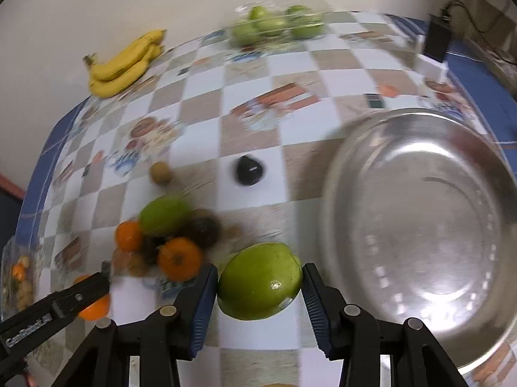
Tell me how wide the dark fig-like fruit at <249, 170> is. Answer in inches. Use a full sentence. The real-world width of the dark fig-like fruit at <249, 170> is close to 1.1 in.
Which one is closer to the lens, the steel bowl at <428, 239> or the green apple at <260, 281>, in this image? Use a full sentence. Between the steel bowl at <428, 239> and the green apple at <260, 281>, the lens is nearest to the green apple.
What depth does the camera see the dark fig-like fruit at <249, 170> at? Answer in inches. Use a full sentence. The camera sees the dark fig-like fruit at <249, 170> at a depth of 7.6 in.
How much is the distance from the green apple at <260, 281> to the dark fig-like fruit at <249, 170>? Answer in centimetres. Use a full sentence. The 3D distance between the green apple at <260, 281> and the dark fig-like fruit at <249, 170> comes to 11.6 cm.
